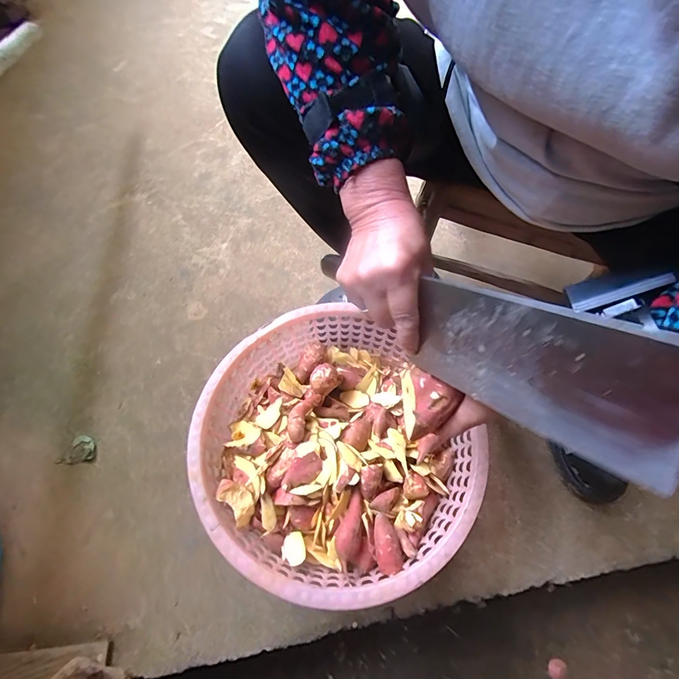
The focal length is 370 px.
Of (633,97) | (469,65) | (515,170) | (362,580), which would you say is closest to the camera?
(633,97)

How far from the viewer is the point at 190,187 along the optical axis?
0.867 meters

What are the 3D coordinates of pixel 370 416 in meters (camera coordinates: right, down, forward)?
(0.047, 0.113, 0.538)

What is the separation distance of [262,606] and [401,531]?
0.220m

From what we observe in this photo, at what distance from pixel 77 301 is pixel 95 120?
610mm

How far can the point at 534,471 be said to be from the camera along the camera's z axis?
561 mm

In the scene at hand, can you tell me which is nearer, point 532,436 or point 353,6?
point 353,6

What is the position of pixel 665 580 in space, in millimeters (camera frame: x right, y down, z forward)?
(544, 402, 603)

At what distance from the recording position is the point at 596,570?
1.655 ft

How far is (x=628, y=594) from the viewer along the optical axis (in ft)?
1.965

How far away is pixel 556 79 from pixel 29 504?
2.562 ft

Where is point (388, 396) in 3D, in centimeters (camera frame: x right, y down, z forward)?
(7.6, 8.7, 55.7)

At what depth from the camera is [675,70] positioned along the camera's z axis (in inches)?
6.16

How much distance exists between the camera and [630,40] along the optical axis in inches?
6.50

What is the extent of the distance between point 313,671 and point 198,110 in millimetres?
1257

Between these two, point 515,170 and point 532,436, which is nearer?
point 515,170

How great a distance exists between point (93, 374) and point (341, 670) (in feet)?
2.023

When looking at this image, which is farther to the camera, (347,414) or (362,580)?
(347,414)

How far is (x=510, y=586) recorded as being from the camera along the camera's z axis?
0.500 meters

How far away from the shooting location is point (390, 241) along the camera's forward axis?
262 millimetres

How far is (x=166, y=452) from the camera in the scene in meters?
0.581

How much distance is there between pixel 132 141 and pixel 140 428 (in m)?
0.773

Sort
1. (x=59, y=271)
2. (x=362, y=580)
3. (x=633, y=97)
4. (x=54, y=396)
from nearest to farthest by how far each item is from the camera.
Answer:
(x=633, y=97) < (x=362, y=580) < (x=54, y=396) < (x=59, y=271)
